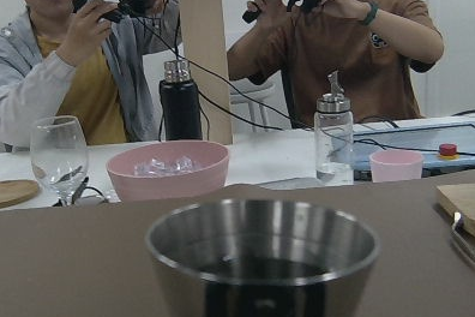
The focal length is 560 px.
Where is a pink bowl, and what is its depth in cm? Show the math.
Location: (157, 186)
Opposite edges: (110, 174), (227, 164)
Apparent size = sqrt((227 - 110)^2 + (174 - 164)^2) = 117 px
Actual size: about 17.4 cm
Depth = focal length * actual size / apparent size = 560 * 17.4 / 117 = 83.3 cm
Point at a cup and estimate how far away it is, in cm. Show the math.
Location: (392, 165)
Opposite edges: (371, 165), (421, 165)
Apparent size = 421 - 371 = 50 px
Actual size: about 6.9 cm
Depth = focal length * actual size / apparent size = 560 * 6.9 / 50 = 77.3 cm
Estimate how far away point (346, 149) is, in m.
0.878
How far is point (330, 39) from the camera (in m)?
1.623
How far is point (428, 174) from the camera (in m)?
0.938
